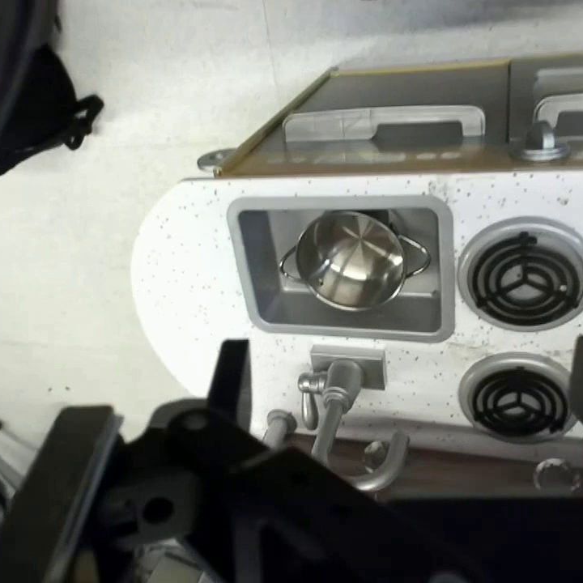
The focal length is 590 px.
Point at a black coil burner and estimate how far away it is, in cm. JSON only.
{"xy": [524, 278], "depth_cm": 61.1}
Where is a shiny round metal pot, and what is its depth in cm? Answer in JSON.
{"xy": [351, 257], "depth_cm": 71.1}
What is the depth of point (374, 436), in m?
0.807
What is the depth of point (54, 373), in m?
1.950
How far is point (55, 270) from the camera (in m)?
1.686
